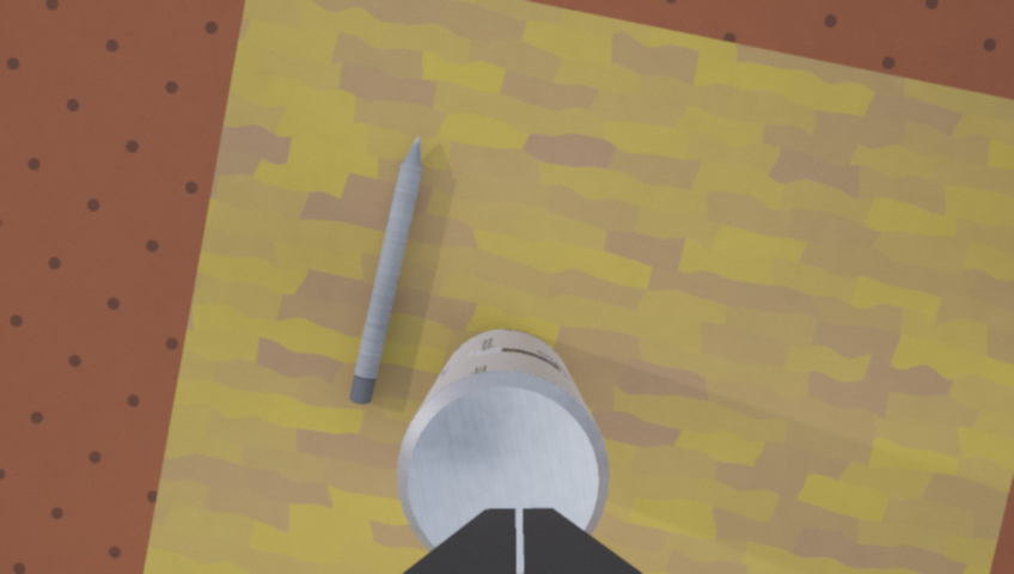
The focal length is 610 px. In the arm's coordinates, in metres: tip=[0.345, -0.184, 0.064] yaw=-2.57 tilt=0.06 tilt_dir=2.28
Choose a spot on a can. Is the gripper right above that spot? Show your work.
Can: at (501, 441)
Going straight down, the gripper lands at: (517, 471)
Offset right in the picture ≈ -0.005 m
Offset up in the picture ≈ 0.009 m
Picture right, in the arm's axes = (cos(yaw), sin(yaw)) = (cos(-2.57), sin(-2.57)) = (-0.841, -0.541)
Picture up, in the arm's axes = (-sin(yaw), cos(yaw)) = (0.541, -0.841)
Move = offset right * picture right + offset up * picture up = -0.005 * (-0.841, -0.541) + 0.009 * (0.541, -0.841) = (0.009, -0.005) m
New position = tip + move = (0.345, -0.184) + (0.009, -0.005) = (0.354, -0.189) m
Length of the move = sqrt(0.009^2 + (-0.005)^2) = 0.010 m
Lined up (within 0.02 m)? 0.010 < 0.02, so yes
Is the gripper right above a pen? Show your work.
Pen: at (388, 276)
Going straight down, the gripper lands at: (517, 471)
Offset right in the picture ≈ -0.060 m
Offset up in the picture ≈ 0.056 m
Picture right, in the arm's axes = (cos(yaw), sin(yaw)) = (cos(-2.57), sin(-2.57)) = (-0.841, -0.541)
Picture up, in the arm's axes = (-sin(yaw), cos(yaw)) = (0.541, -0.841)
Move = offset right * picture right + offset up * picture up = -0.060 * (-0.841, -0.541) + 0.056 * (0.541, -0.841) = (0.081, -0.015) m
New position = tip + move = (0.345, -0.184) + (0.081, -0.015) = (0.426, -0.199) m
Length of the move = sqrt(0.081^2 + (-0.015)^2) = 0.082 m
Lined up (within 0.02 m)? 0.082 >= 0.02, so no
